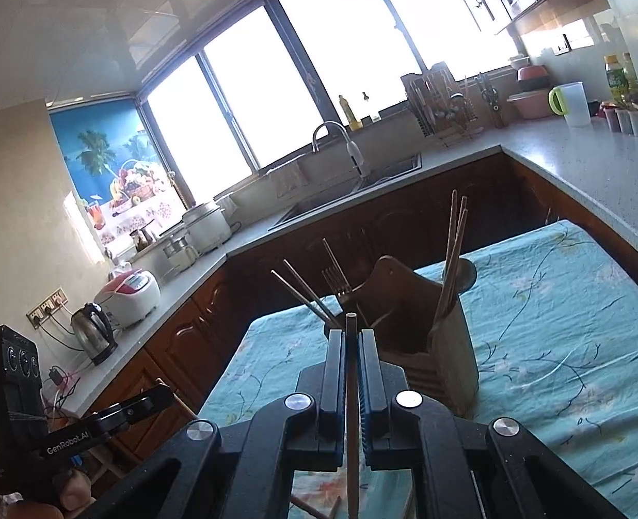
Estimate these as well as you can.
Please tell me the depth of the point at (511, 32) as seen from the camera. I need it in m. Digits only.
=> 1.28
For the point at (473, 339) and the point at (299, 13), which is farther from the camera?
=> point at (299, 13)
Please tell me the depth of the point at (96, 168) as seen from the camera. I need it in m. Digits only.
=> 1.71
